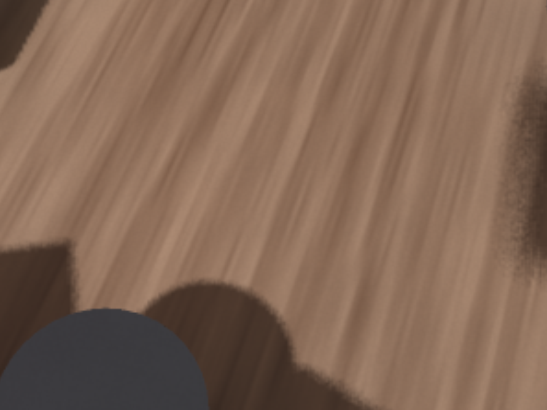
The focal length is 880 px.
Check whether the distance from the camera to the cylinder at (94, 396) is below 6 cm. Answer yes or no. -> no
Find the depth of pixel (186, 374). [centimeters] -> 14.5 cm
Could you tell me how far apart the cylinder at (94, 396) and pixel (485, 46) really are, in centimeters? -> 13.8 cm
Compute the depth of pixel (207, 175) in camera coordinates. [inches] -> 8.0 in
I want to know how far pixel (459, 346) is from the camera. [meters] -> 0.189 m
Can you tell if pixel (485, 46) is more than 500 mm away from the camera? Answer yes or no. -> no
